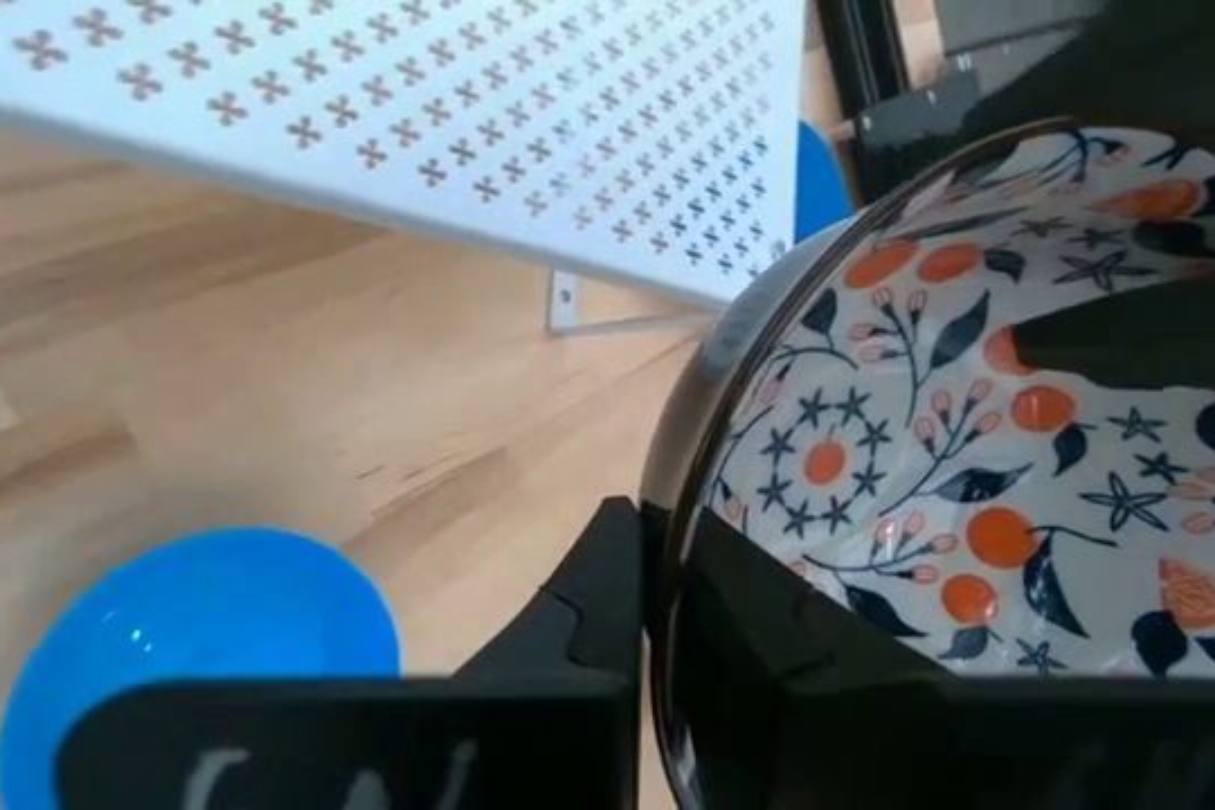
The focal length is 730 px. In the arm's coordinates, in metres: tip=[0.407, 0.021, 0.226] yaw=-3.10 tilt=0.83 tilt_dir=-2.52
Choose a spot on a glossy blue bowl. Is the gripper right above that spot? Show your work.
Glossy blue bowl: pixel (239, 604)
Where the gripper would land: (224, 493)
Offset right in the image ≈ 0.005 m
Offset up in the image ≈ -0.042 m
Image right, in the arm's axes = (cos(yaw), sin(yaw)) = (cos(-3.10), sin(-3.10)) = (-0.999, -0.042)
Image up, in the arm's axes = (-sin(yaw), cos(yaw)) = (0.042, -0.999)
Move = offset right × image right + offset up × image up = 0.005 × (-0.999, -0.042) + (-0.042) × (0.042, -0.999) = (-0.007, 0.042) m
Target = tip + move = (0.407, 0.021) + (-0.007, 0.042) = (0.400, 0.063) m
Length of the move = √((-0.007)² + 0.042²) = 0.043 m
Lined up (within 0.02 m)? 0.043 ≥ 0.02, so no
